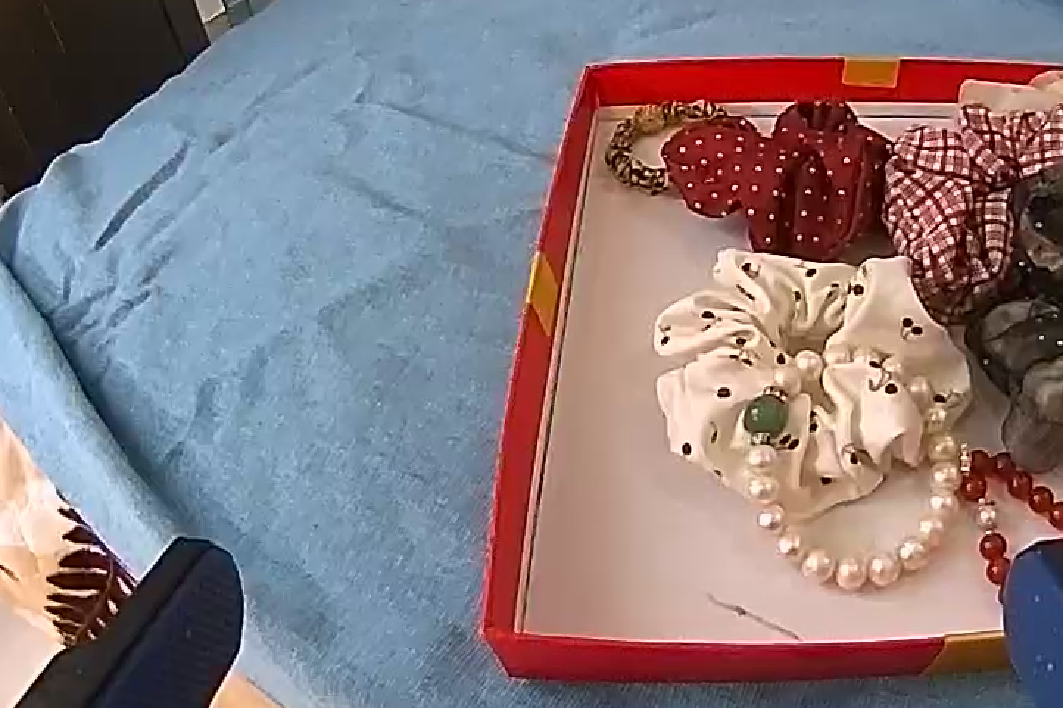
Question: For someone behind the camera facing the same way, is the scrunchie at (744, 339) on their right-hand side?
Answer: yes

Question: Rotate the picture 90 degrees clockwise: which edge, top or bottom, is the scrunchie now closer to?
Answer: bottom

